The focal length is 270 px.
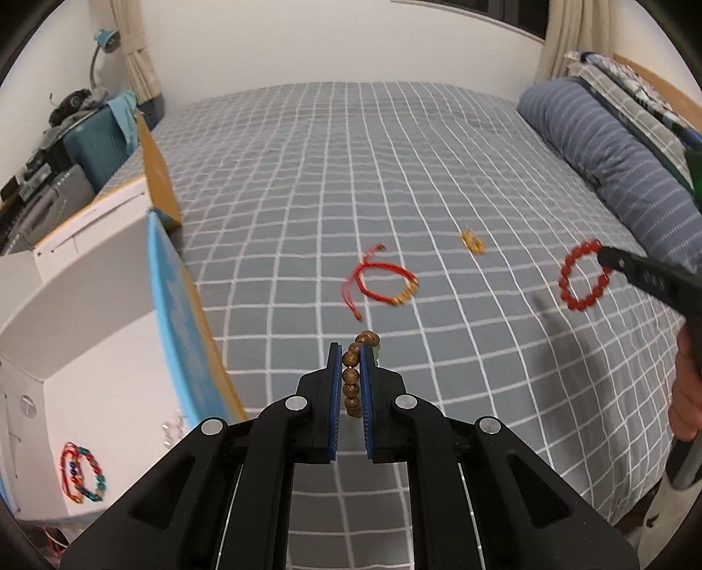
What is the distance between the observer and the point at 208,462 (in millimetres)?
49

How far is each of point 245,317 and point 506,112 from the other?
1.09 metres

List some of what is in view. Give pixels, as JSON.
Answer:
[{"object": "brown bead bracelet", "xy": [354, 376]}, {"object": "colorful bracelet", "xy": [83, 478]}]

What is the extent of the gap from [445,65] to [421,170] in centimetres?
74.1

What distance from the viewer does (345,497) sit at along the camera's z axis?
0.541 ft

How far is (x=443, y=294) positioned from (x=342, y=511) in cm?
23.3

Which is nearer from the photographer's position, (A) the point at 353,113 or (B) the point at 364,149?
(B) the point at 364,149

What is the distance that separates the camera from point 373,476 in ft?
0.58

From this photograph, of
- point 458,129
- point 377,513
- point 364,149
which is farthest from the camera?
point 458,129

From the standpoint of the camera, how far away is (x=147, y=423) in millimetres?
187

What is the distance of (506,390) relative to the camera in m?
0.21

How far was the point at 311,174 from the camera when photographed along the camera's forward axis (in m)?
0.46

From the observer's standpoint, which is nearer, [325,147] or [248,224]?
[248,224]

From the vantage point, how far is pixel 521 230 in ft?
1.19

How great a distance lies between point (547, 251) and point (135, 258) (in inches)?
21.15

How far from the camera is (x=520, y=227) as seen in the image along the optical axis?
368mm

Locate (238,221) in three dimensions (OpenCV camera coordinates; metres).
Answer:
(-0.168, -0.102, 0.378)

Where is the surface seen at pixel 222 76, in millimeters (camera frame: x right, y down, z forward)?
(-501, -838, 733)
